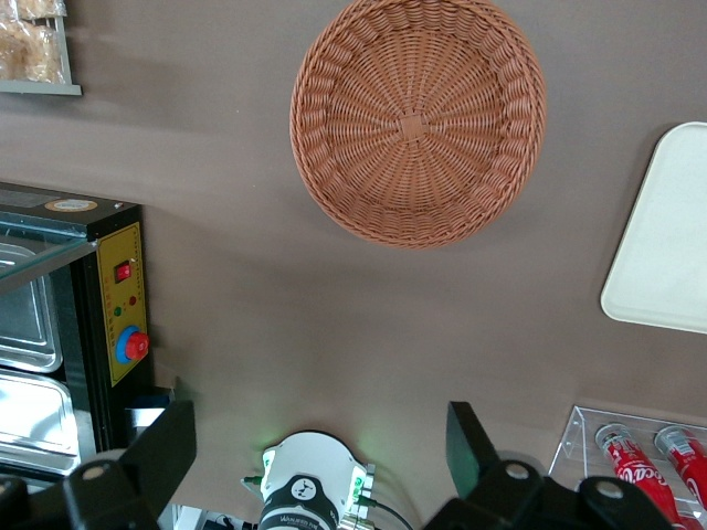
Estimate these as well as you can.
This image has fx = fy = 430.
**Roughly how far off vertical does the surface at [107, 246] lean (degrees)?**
2 deg

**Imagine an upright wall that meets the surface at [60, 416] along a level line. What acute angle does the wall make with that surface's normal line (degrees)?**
8 deg

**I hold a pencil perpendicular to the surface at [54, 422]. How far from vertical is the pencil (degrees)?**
2 deg

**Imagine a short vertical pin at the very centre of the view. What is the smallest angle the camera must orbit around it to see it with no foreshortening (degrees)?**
68 deg

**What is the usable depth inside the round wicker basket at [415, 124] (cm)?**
5 cm

